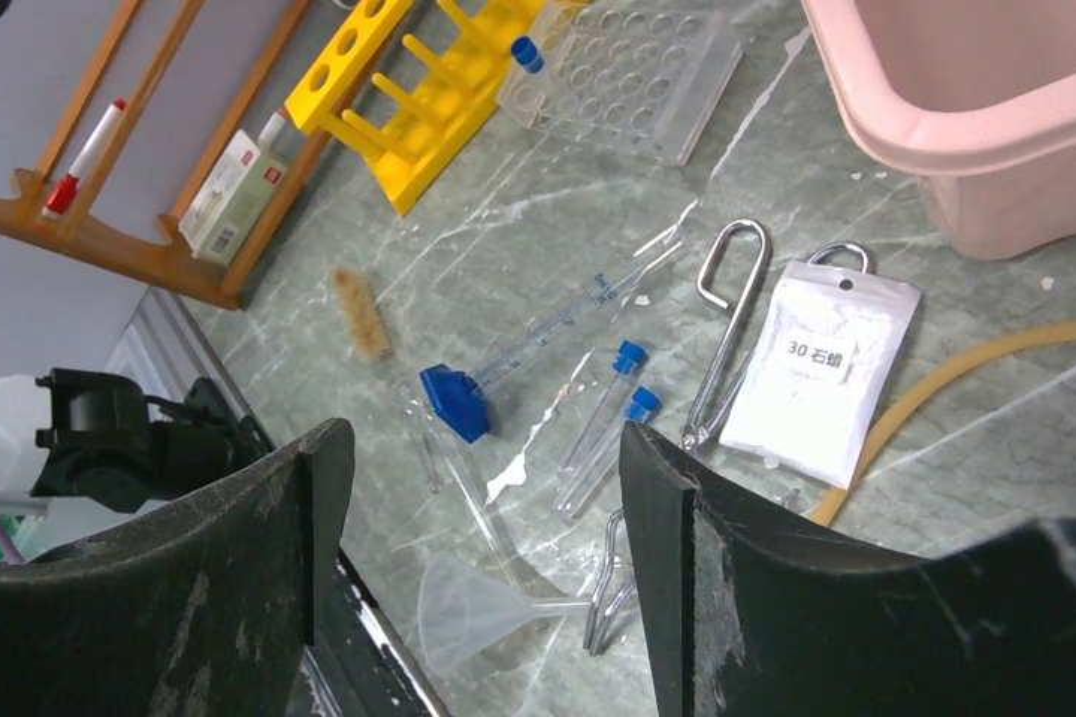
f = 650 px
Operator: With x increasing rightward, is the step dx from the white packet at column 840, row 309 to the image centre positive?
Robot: no
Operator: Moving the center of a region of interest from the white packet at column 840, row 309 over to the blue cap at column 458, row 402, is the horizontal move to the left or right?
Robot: left
